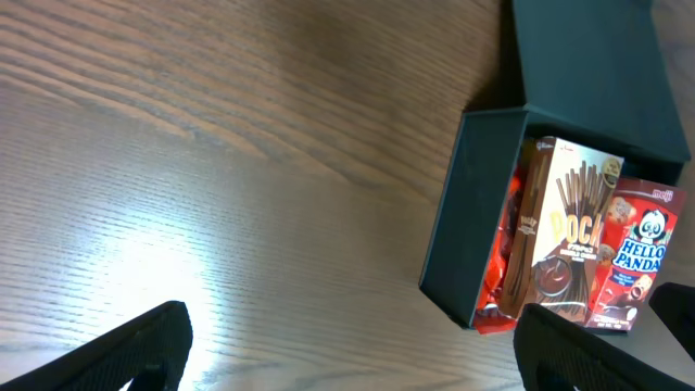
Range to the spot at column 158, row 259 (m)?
~0.285 metres
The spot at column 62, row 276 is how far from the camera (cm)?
~26.7 centimetres
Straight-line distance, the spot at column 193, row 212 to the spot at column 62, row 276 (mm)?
~107 millimetres
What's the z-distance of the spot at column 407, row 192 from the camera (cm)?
~34.0 centimetres
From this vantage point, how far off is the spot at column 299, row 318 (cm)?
~33.0 centimetres
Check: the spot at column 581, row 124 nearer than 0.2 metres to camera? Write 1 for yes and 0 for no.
0
